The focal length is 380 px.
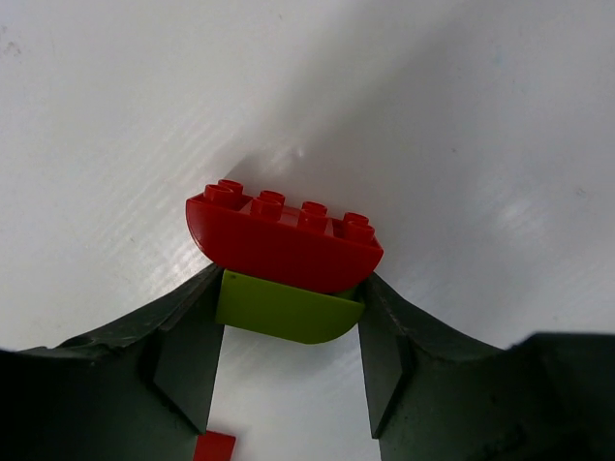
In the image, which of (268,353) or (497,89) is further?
(268,353)

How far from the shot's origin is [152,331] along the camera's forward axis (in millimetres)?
82

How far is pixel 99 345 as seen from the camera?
70 millimetres

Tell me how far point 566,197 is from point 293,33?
0.391 ft

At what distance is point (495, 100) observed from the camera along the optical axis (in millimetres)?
138

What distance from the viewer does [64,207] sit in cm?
15.0

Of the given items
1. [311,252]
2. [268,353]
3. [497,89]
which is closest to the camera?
[311,252]

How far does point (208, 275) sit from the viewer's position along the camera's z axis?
0.424ft

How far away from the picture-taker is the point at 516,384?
4.1cm

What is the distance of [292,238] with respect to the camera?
11.5cm

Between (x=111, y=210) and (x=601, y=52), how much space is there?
19.0 cm

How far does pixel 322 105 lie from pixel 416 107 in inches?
1.35

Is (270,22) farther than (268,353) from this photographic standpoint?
No

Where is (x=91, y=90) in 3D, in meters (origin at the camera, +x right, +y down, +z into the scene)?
(-0.081, -0.052, 0.141)

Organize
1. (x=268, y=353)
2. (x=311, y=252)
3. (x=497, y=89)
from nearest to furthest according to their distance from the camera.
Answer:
(x=311, y=252) → (x=497, y=89) → (x=268, y=353)

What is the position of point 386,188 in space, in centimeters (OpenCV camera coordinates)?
(3.0, -1.6, 14.6)

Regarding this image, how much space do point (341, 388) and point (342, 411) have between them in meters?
0.011

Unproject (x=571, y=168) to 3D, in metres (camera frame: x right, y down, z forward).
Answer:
(0.100, -0.024, 0.142)

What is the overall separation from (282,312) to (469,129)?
95 mm

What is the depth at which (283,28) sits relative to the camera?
0.442 ft

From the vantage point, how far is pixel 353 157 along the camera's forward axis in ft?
0.471

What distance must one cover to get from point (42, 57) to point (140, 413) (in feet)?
0.446
